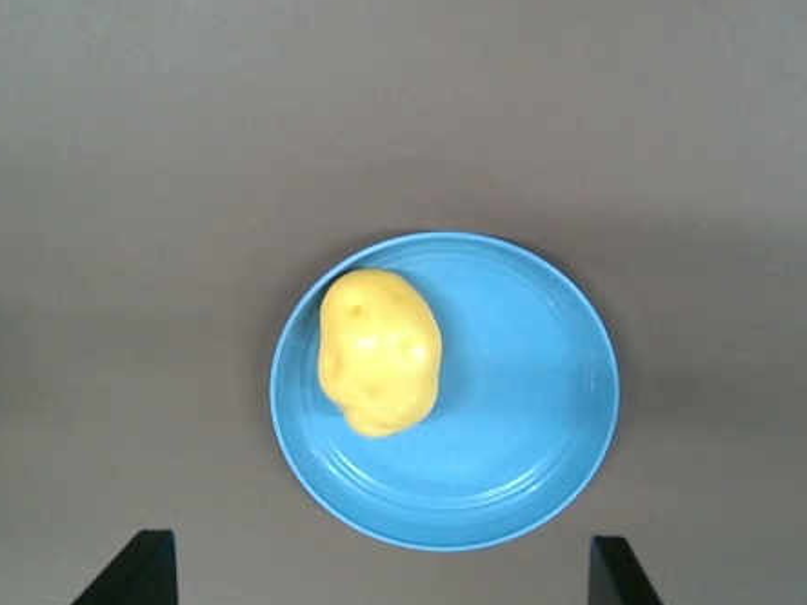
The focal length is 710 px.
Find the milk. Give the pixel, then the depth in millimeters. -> no milk in this image
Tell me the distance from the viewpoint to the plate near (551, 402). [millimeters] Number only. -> 421
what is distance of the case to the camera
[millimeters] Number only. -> no case visible
